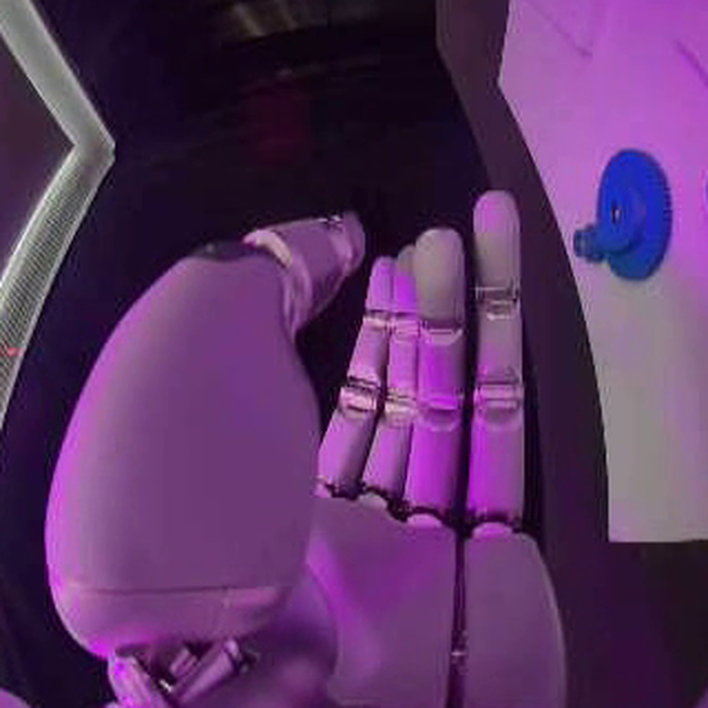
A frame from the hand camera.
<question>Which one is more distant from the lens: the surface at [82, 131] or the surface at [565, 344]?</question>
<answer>The surface at [82, 131].</answer>
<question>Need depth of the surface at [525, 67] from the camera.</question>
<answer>23.3 cm.</answer>
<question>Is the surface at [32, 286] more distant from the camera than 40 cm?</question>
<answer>Yes.</answer>
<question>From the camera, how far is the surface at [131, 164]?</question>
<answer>82.1 cm.</answer>
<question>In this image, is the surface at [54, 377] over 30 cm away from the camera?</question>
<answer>Yes.</answer>
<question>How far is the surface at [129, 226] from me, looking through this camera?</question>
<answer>71.6 cm.</answer>
